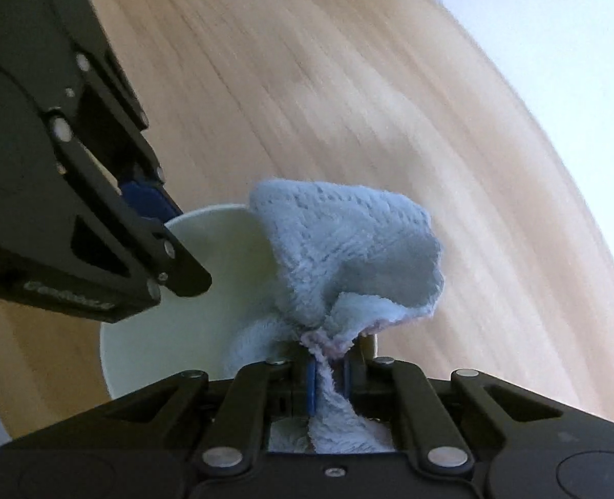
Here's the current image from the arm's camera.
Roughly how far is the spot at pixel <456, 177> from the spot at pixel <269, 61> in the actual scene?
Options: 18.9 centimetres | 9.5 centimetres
18.9 centimetres
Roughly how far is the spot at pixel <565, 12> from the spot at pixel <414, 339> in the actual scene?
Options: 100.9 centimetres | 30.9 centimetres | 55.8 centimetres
30.9 centimetres
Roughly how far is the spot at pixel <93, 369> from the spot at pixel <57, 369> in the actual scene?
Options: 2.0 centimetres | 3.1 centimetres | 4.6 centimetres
3.1 centimetres
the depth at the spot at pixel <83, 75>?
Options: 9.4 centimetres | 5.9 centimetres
9.4 centimetres
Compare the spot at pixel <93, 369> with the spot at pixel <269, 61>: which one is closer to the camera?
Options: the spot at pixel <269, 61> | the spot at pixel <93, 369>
the spot at pixel <93, 369>
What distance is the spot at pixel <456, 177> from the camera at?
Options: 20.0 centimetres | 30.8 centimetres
30.8 centimetres
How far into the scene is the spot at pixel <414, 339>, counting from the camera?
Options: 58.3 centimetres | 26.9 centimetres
26.9 centimetres
